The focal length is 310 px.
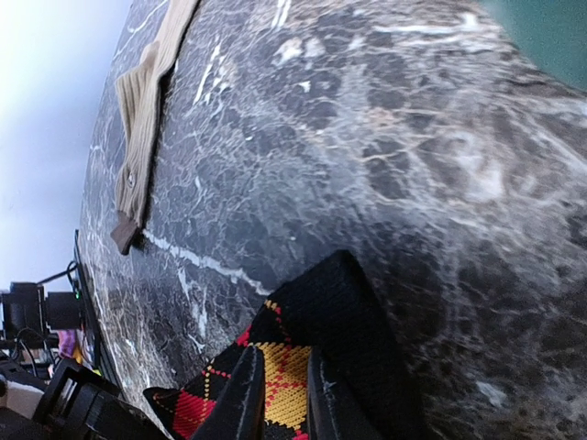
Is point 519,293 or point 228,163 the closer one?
point 519,293

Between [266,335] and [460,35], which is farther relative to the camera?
[266,335]

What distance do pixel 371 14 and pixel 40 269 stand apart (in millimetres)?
750

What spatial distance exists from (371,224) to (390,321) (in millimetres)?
28

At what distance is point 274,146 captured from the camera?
12.0 centimetres

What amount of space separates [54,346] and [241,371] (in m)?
0.658

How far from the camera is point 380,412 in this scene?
0.073m

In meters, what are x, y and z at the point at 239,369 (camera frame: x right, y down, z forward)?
(-0.012, 0.039, 0.074)

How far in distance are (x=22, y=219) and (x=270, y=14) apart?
0.639 m

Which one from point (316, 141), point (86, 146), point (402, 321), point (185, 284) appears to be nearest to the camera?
point (402, 321)

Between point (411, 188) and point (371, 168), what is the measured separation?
1.4cm

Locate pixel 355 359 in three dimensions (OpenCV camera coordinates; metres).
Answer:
(0.020, 0.040, 0.082)

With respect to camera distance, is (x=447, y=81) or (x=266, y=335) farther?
(x=266, y=335)

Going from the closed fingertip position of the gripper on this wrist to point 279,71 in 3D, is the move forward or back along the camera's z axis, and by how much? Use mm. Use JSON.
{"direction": "forward", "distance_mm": 28}

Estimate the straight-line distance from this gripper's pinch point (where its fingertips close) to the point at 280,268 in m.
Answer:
0.040

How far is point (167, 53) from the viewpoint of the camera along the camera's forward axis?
0.216m

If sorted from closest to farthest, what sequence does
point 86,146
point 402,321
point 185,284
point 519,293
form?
1. point 519,293
2. point 402,321
3. point 185,284
4. point 86,146

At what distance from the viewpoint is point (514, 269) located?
5.9 cm

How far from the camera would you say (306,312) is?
0.098m

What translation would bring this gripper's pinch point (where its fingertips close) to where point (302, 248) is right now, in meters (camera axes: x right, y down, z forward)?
(0.006, -0.042, 0.013)

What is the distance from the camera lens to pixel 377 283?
0.086 m

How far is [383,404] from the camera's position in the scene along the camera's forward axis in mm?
73

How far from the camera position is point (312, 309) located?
0.096 m

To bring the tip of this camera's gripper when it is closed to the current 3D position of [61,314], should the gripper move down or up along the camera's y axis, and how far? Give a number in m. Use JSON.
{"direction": "down", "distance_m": 0.092}

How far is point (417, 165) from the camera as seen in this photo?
7.9cm

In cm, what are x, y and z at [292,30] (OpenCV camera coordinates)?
(0.3, -8.0, 11.7)

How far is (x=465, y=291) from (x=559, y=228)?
0.028 metres
